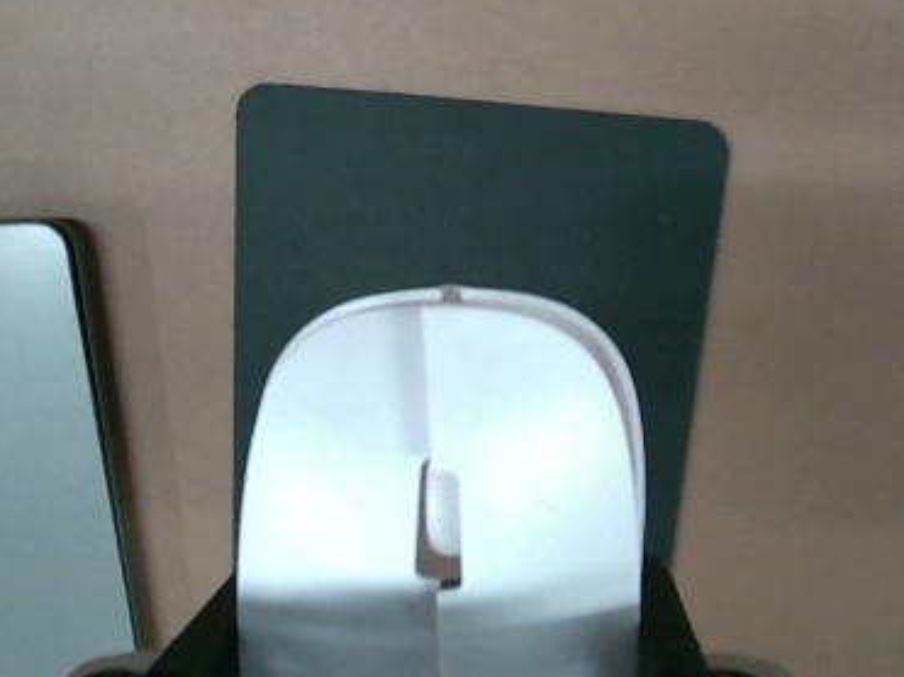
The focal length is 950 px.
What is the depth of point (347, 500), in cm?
13.3
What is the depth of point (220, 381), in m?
0.34
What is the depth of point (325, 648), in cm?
13.2
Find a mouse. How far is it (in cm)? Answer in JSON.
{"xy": [439, 534], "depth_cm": 13.1}
